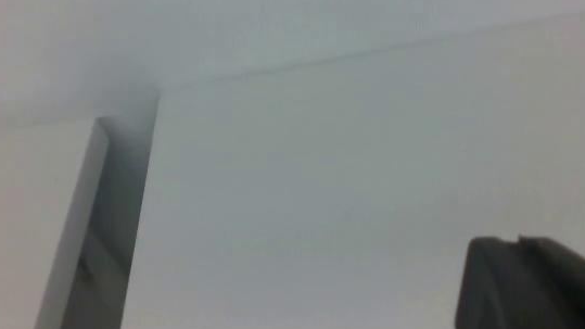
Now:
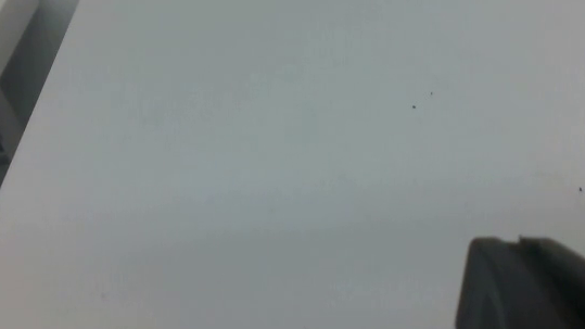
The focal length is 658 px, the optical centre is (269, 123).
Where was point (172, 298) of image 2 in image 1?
out of view
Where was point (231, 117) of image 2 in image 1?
[303, 316]
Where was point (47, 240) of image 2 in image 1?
out of view
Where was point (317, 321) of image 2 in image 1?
out of view
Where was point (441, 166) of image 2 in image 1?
out of view
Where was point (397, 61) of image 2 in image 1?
[447, 250]
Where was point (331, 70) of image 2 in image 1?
[387, 259]
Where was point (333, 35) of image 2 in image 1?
[385, 214]
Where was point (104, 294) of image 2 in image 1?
out of view
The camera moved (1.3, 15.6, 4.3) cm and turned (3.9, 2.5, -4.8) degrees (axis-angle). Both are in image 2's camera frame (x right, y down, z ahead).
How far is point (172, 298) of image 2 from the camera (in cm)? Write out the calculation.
In image 1: out of view, so can't triangulate
Depth by eye ≈ 28.8 cm
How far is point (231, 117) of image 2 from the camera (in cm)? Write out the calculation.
In image 1: (303, 316)
Lens distortion: small
Without the rotation = (303, 316) rotated by (-3.9, -2.5, 4.8) degrees = (256, 367)
Disparity in y = 367 - 117 = 250 px
Pixels from centre = 367 - 123 = 244 px
Depth = (focal length × move down - pixels from centre × move ahead) / disparity = (658 × 15.6 - 244 × 4.3) / 250 = (10264.8 - 1049.2) / 250 = 9215.6 / 250 = 36.9 cm
